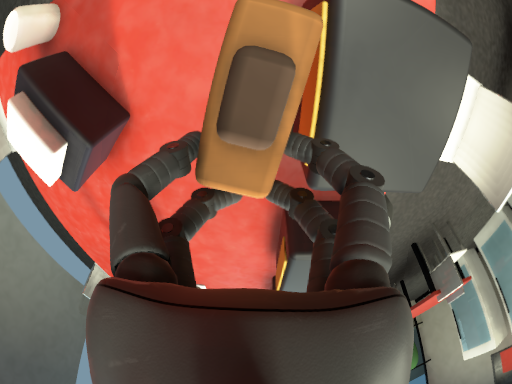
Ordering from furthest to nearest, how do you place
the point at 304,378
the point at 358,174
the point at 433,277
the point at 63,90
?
the point at 433,277, the point at 63,90, the point at 358,174, the point at 304,378

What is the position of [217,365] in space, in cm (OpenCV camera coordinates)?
(-0.6, 2.6, 2.1)

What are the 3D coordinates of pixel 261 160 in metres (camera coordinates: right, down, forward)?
(0.003, -0.018, 0.110)

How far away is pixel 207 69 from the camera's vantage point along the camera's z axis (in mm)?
246

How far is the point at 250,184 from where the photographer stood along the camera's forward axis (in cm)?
11.7

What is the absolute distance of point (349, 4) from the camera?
0.089 metres

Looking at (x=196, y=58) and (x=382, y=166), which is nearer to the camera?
(x=382, y=166)

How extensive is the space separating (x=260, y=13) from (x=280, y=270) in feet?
1.284

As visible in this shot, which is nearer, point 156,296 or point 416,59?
point 156,296

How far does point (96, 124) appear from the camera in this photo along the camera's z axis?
0.212 meters

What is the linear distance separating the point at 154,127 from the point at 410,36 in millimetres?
374

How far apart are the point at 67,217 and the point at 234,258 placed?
64.8 centimetres

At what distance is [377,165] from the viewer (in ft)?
0.600

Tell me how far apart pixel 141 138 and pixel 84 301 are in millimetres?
6870

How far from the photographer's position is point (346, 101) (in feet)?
0.471

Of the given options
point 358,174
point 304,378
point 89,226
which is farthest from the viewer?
point 89,226

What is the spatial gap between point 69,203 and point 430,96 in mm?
854

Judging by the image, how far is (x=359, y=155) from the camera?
177mm

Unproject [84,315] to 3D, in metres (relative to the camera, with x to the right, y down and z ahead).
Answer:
(-4.937, 3.555, 3.403)

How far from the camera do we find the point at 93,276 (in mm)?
1363

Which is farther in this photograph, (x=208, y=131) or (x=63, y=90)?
(x=63, y=90)

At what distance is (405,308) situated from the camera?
0.029 metres

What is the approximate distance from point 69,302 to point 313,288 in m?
6.908
